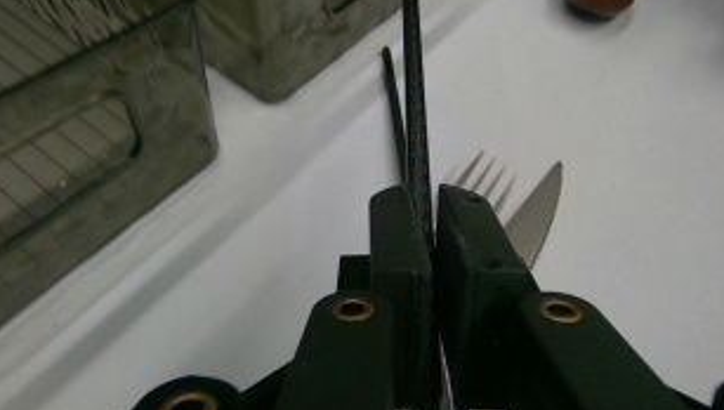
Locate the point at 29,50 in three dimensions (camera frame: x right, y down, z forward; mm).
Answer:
(-155, -72, 241)

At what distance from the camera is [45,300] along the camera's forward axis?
181 millimetres

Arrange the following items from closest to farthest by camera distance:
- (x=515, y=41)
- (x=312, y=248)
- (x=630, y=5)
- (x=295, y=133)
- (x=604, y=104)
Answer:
(x=312, y=248)
(x=295, y=133)
(x=604, y=104)
(x=515, y=41)
(x=630, y=5)

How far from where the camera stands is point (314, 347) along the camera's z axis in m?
0.063

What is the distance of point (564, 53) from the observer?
279 millimetres

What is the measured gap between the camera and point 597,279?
202mm

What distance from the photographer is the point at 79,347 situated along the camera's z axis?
173 millimetres

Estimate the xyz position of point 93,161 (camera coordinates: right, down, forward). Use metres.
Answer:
(-0.109, -0.018, 0.212)

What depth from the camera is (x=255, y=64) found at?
221mm

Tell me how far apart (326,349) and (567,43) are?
27.4cm

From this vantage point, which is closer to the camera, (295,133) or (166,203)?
(166,203)

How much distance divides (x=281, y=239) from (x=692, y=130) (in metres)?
0.212

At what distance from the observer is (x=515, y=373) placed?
0.073 metres

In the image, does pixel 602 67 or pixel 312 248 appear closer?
pixel 312 248

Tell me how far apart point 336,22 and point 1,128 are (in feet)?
0.479

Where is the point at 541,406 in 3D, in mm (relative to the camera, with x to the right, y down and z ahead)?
(23, 25, 64)

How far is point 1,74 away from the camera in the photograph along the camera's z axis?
23.3cm

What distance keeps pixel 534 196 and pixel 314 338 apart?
6.97 inches

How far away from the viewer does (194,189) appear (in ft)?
0.692

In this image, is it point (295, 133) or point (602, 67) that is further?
point (602, 67)

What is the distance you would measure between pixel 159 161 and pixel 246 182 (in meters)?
0.037

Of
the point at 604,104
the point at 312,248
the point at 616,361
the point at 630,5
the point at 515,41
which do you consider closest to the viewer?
the point at 616,361

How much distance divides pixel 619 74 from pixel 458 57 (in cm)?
8.9
